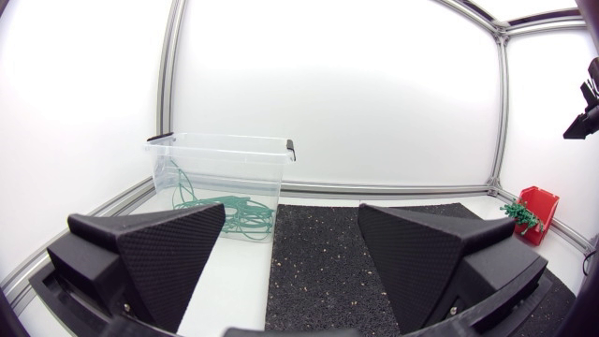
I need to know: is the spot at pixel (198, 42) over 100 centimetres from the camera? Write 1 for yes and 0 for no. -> 0
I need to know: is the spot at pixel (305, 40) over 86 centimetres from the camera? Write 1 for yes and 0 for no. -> 0
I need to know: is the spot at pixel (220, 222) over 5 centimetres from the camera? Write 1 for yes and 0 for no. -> 1
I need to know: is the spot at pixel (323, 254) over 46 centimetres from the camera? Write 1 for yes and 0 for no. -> 0
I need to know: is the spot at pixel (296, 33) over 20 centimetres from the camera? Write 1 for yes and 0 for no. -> 1
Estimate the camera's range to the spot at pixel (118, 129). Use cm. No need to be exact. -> 38 centimetres
